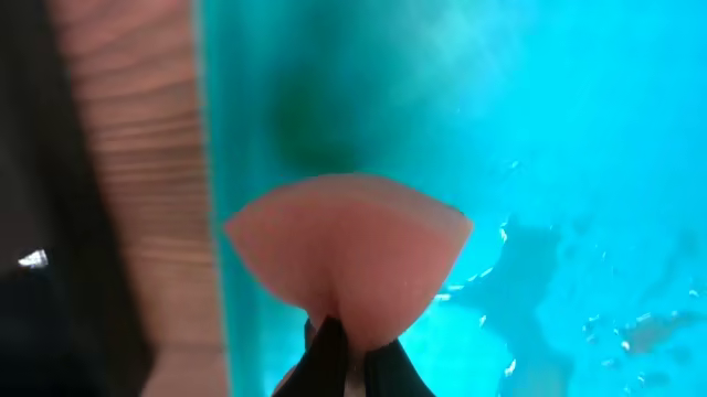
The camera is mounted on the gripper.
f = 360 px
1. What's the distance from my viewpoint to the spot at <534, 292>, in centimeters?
Approx. 19.5 centimeters.
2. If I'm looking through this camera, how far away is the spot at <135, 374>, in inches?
Approx. 8.1 inches.
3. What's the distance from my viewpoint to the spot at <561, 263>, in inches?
Approx. 7.4 inches.
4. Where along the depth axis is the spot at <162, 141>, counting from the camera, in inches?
Approx. 6.7 inches.
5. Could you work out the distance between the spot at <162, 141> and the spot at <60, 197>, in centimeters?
Approx. 4.7 centimeters.
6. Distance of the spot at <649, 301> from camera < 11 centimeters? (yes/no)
No.
